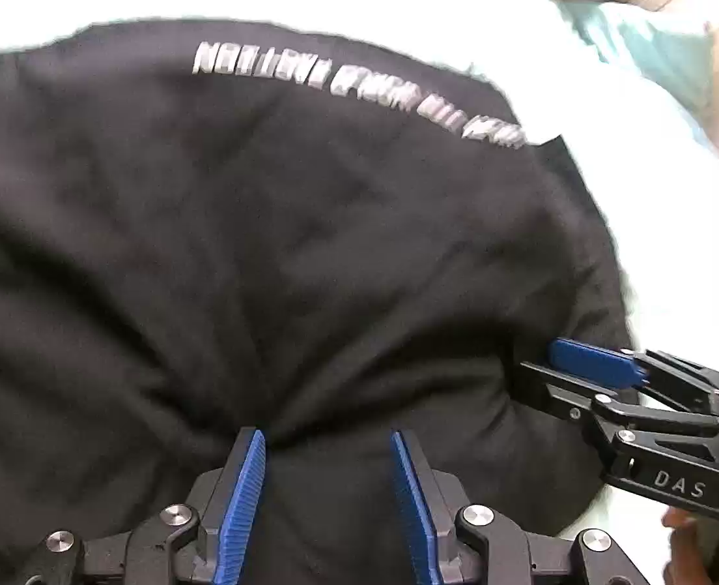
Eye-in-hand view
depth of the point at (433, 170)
7.0 in

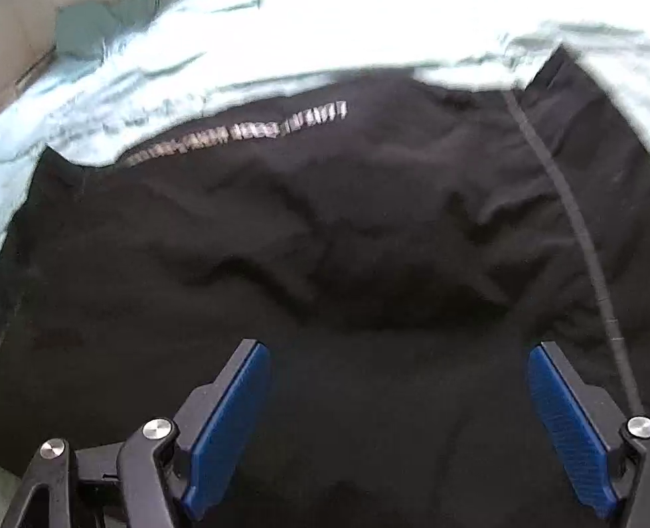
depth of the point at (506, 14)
16.2 in

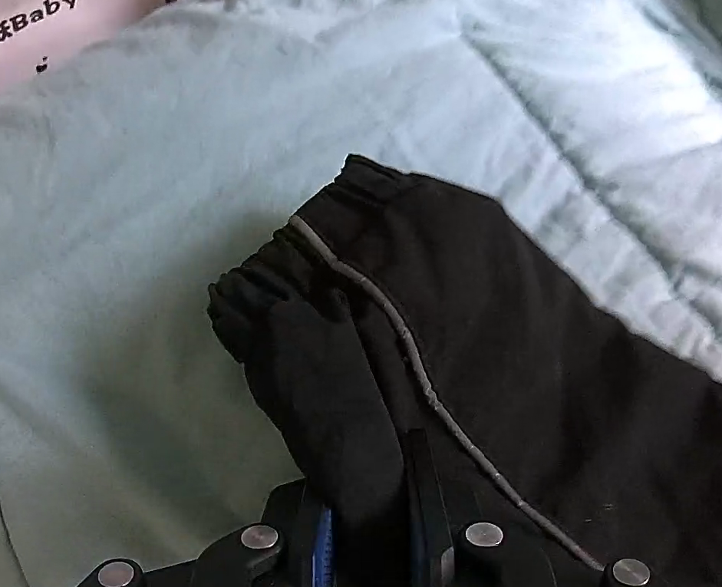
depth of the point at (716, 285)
8.2 in

